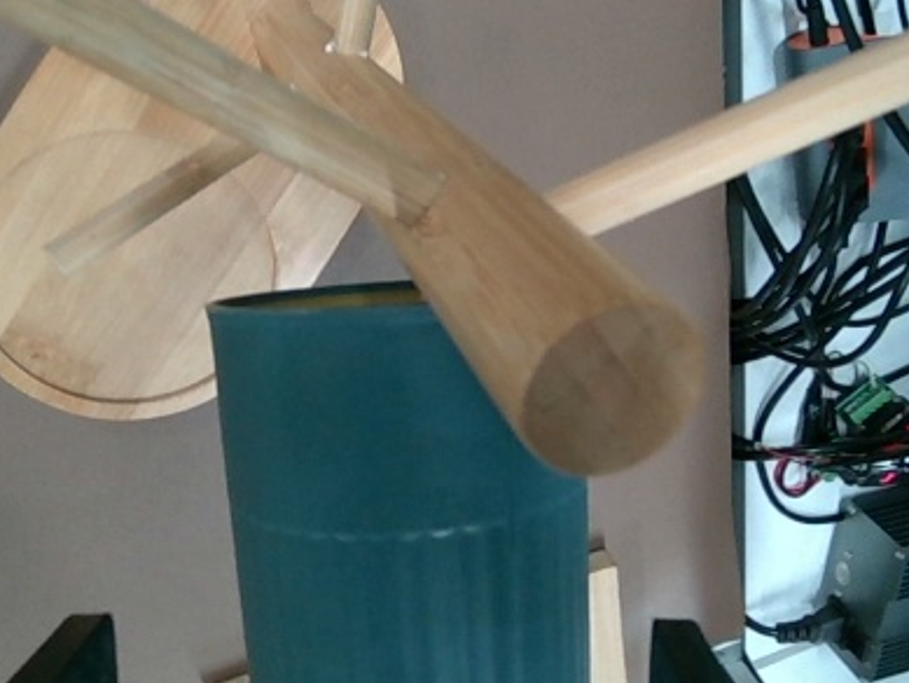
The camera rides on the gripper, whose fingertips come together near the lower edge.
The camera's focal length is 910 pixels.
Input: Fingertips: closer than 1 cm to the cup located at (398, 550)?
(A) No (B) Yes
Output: (A)
